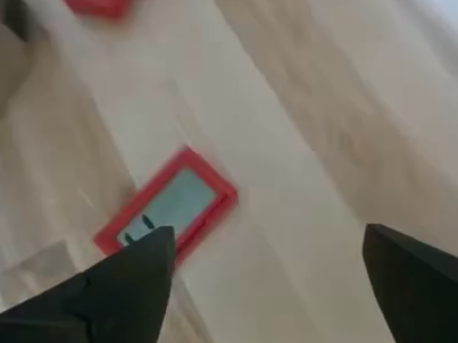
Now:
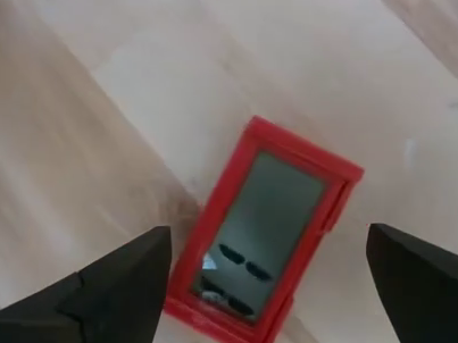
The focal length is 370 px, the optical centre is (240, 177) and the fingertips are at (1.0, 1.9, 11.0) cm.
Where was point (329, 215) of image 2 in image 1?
[212, 209]
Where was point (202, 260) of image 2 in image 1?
[129, 222]
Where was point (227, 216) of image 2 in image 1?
[152, 199]
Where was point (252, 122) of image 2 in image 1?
[183, 148]
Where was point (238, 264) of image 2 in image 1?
[149, 228]
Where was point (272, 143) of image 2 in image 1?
[191, 163]
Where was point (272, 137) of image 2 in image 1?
[191, 159]
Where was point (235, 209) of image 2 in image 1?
[158, 194]
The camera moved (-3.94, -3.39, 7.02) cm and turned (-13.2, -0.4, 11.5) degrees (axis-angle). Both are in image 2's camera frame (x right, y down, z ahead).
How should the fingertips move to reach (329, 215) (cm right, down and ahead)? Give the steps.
In image 1: (212, 209)
Lens distortion: small
With the camera's turn undone = (212, 209) rotated by (13.2, 0.4, -11.5) degrees = (213, 129)
Disparity in x = 213 - 329 = -116 px
Pixels from centre = 213 - 240 = -27 px
Depth = (focal length * move right - pixels from centre * move ahead) / disparity = (370 * (-3.94) - (-27) * 7.02) / (-116) = (-1457.8 - (-189.54)) / (-116) = -1268.26 / (-116) = 10.9 cm
Right of the camera = (x - centre x) * depth / focal length = (329 - 240) * 10.9 / 370 = 2.6 cm
Down from the camera = (y - centre y) * depth / focal length = (215 - 177) * 10.9 / 370 = 1.1 cm
From the fingertips = (right, down, depth) - fingertips = (2.6, 1.1, 10.9) - (1.0, 1.9, 11.0) = (1.6, -0.8, -0.1) cm
Would the fingertips close on that exact spot? yes
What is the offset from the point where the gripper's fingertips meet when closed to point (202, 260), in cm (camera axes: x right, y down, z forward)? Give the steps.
In image 1: (129, 222)
Lens distortion: small
With the camera's turn undone = (129, 222) rotated by (13.2, 0.4, -11.5) degrees = (135, 158)
Disparity in y = 158 - 260 = -102 px
Pixels from centre = 158 - 177 = -19 px
Depth = (focal length * move down - pixels from centre * move ahead) / disparity = (370 * (-3.39) - (-19) * 7.02) / (-102) = (-1254.3 - (-133.38)) / (-102) = -1120.92 / (-102) = 11.0 cm
Right of the camera = (x - centre x) * depth / focal length = (202 - 240) * 11.0 / 370 = -1.1 cm
Down from the camera = (y - centre y) * depth / focal length = (260 - 177) * 11.0 / 370 = 2.5 cm
From the fingertips = (right, down, depth) - fingertips = (-1.1, 2.5, 11.0) - (1.0, 1.9, 11.0) = (-2.1, 0.6, 0.0) cm
Would the fingertips close on that exact spot? maybe
